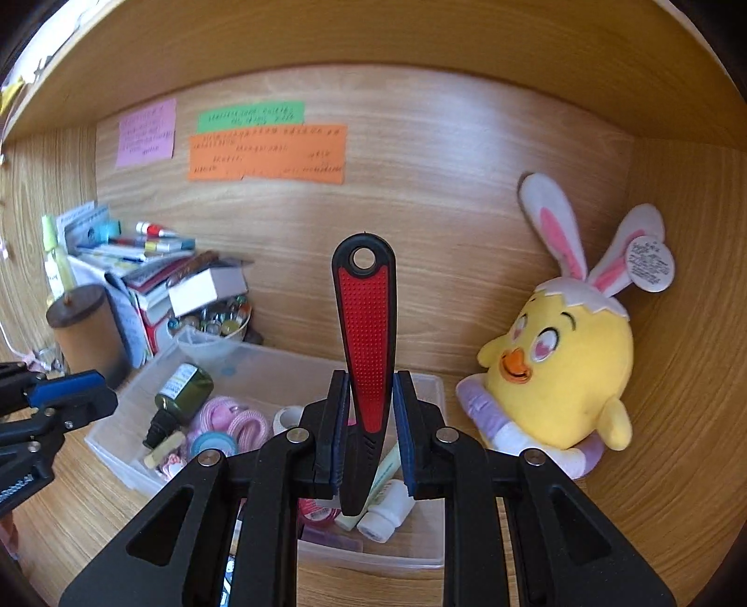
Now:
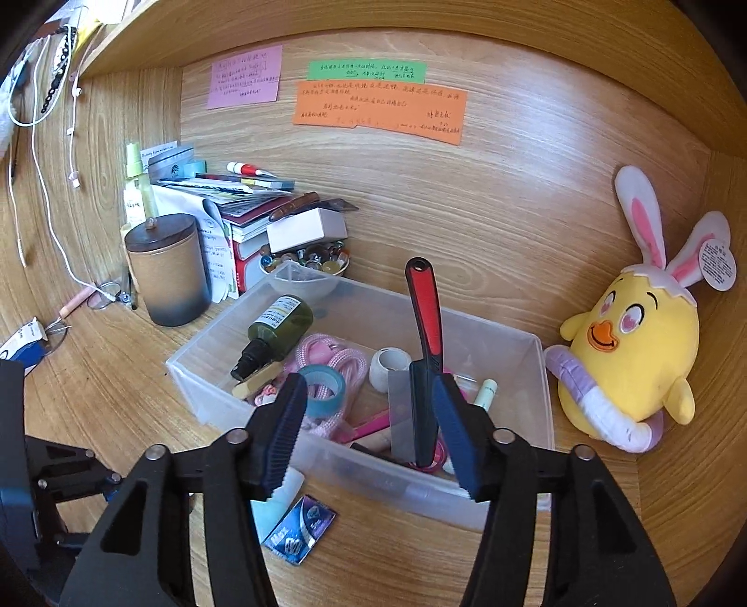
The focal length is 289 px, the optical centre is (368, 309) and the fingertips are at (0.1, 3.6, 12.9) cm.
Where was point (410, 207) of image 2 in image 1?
[302, 255]
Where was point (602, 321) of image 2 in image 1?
[514, 349]
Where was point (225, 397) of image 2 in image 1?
[131, 472]
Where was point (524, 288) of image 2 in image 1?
[431, 320]
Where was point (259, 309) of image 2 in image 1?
[164, 378]
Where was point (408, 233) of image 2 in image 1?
[303, 281]
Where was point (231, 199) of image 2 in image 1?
[131, 269]
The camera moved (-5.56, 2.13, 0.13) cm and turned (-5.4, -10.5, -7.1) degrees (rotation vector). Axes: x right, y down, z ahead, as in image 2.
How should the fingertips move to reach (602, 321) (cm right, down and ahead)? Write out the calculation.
Same point in image 1: (514, 349)
Lens distortion: too large to triangulate
Depth: about 20.7 cm
Right of the camera: about 22.2 cm
Down from the camera: about 1.1 cm
From the fingertips = (right, down, depth) - fingertips = (22.2, 1.1, 20.7) - (0.1, 3.6, 12.9) = (22.1, -2.5, 7.8) cm
Between the fingers? no
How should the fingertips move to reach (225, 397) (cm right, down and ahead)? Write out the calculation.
Same point in image 1: (131, 472)
Lens distortion: too large to triangulate
Depth: about 15.0 cm
Right of the camera: about -8.4 cm
Down from the camera: about 5.2 cm
From the fingertips = (right, down, depth) - fingertips = (-8.4, 5.2, 15.0) - (0.1, 3.6, 12.9) = (-8.5, 1.6, 2.1) cm
Between the fingers? no
